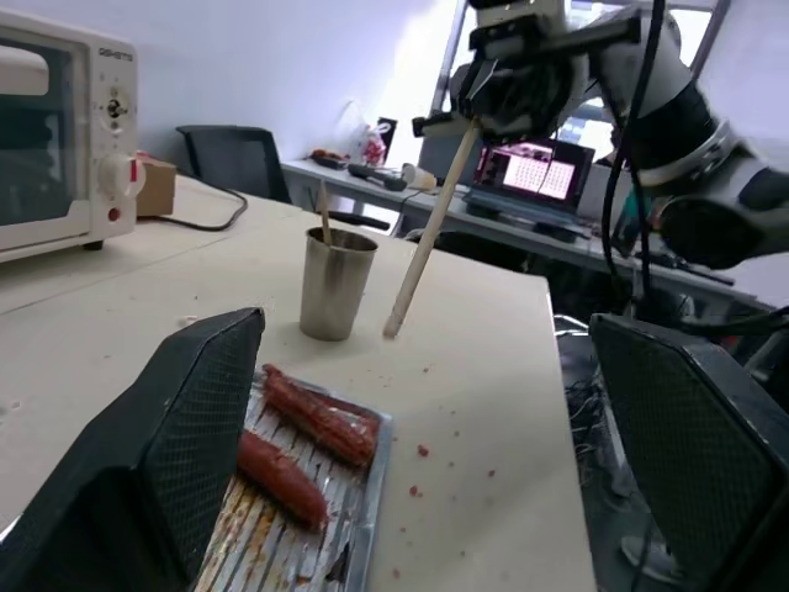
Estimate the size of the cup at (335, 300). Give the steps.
True size ≈ 10.0 cm
Endpoints: (332, 339), (343, 230)
Size in pixels = sqrt((343 - 332)^2 + (339 - 230)^2) = 110 px
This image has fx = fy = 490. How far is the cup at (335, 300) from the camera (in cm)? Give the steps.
Distance from the camera = focal length * true size / size in pixels = 490 * 10.0 / 110 = 44.5 cm
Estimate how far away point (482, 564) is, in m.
0.239
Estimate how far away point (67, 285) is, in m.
0.413
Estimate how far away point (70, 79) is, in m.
0.393
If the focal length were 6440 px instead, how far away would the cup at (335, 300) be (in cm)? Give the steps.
Distance from the camera = focal length * true size / size in pixels = 6440 * 10.0 / 110 = 585.5 cm
